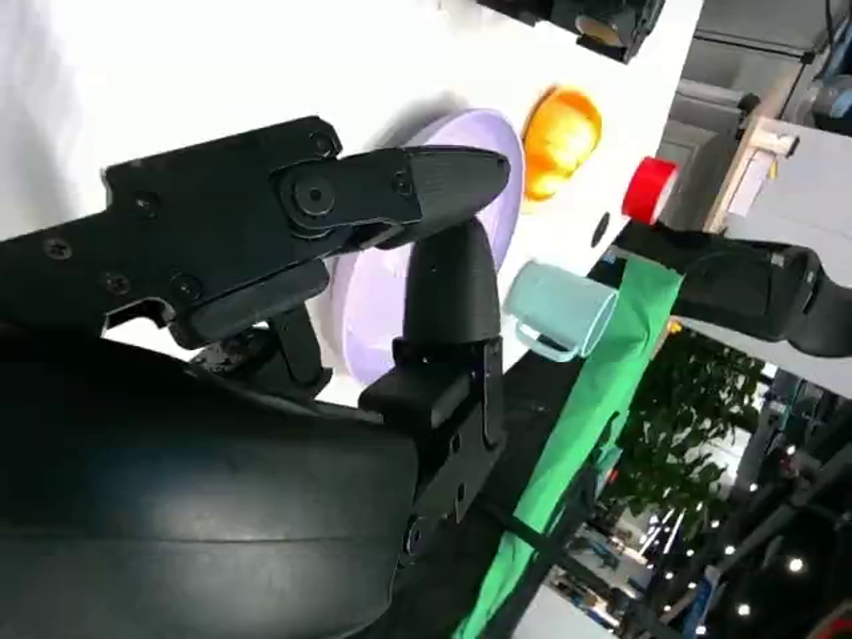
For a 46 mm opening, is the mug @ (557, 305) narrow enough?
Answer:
nope
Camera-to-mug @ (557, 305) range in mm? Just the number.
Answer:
530
